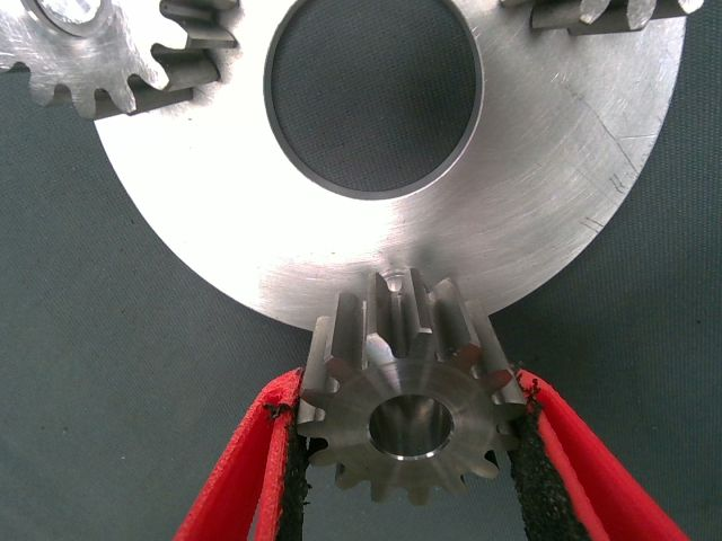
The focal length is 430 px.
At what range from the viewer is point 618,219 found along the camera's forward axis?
0.120m

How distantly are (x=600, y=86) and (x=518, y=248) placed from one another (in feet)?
0.138

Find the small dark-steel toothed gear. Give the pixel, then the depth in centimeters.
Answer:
[408,395], 7.6 centimeters

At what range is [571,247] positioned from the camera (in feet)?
0.372

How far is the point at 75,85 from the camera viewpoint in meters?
0.074

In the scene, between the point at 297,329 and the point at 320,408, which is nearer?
the point at 320,408

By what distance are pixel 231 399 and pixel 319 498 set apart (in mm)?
58

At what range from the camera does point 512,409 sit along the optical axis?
77 mm

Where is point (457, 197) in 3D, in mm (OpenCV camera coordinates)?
(23, -17, 109)

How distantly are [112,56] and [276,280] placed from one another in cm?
6.5

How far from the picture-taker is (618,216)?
0.392 feet

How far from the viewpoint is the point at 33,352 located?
145 millimetres

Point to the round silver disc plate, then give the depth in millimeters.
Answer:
(540, 204), 109 millimeters

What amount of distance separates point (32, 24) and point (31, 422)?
14.8 cm

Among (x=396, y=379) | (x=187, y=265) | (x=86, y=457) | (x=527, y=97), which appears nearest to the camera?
(x=396, y=379)

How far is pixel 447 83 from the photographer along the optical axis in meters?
0.102

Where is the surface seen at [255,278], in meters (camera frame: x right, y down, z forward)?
(-0.031, 0.004, 0.120)

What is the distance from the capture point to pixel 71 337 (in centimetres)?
14.1

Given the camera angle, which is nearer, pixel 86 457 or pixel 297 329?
pixel 297 329
